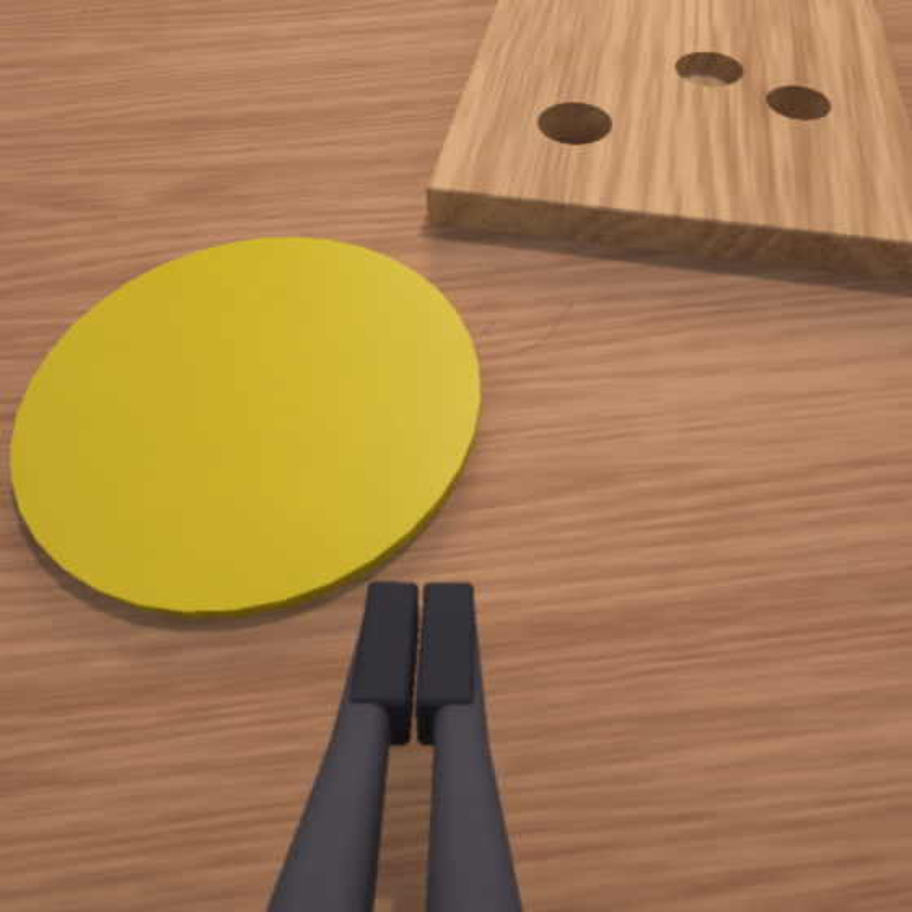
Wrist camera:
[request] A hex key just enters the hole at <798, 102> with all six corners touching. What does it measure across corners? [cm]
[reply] 1.8
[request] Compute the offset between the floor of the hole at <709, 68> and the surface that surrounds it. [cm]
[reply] 0.6
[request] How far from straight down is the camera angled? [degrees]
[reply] 33
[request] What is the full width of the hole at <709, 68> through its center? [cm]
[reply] 2.0
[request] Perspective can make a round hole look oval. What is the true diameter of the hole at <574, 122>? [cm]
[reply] 2.1
